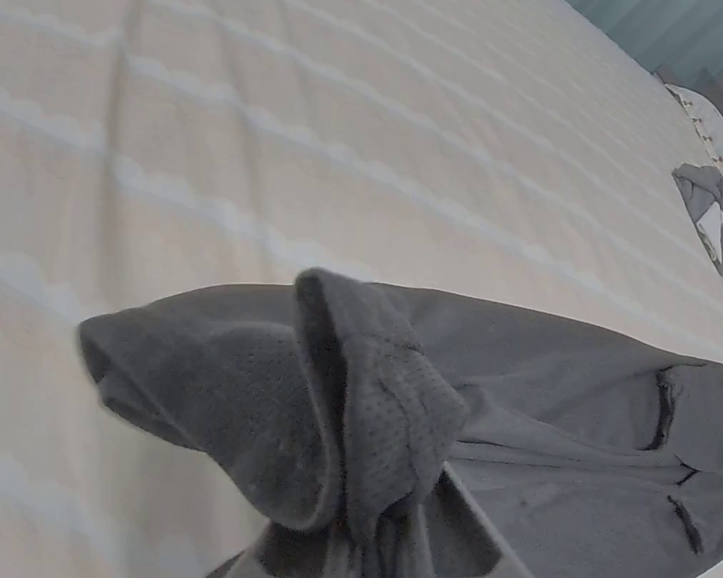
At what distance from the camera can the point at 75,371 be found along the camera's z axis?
130 millimetres

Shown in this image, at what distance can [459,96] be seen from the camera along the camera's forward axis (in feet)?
1.029

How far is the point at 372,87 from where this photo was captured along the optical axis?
265mm

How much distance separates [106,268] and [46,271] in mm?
28

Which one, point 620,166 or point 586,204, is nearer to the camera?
point 586,204

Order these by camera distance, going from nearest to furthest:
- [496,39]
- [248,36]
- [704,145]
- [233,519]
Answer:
1. [233,519]
2. [248,36]
3. [496,39]
4. [704,145]

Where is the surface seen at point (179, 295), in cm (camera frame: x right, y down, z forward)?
(-8.1, 0.4, 15.7)

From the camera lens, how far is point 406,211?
23.2 centimetres

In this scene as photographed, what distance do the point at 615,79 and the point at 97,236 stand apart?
98.0 cm

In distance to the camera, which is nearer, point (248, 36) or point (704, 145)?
point (248, 36)

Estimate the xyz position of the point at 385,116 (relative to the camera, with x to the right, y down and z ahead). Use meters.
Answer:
(0.017, -0.129, 0.259)

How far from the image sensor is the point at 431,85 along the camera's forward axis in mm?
301

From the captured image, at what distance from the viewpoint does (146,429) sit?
5.24 inches

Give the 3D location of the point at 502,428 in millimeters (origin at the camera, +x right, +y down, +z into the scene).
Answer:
(64, 65, 161)

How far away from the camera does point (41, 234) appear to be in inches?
5.43

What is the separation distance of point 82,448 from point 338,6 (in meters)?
0.387

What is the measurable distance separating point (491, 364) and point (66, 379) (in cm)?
18.7

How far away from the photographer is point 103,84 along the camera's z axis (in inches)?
6.78

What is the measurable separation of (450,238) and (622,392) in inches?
6.05

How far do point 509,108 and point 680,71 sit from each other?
177.6 centimetres

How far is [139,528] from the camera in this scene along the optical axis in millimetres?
121

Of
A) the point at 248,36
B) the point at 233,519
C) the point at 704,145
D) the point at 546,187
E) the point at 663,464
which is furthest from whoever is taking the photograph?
the point at 704,145

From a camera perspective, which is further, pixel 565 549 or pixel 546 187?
pixel 546 187
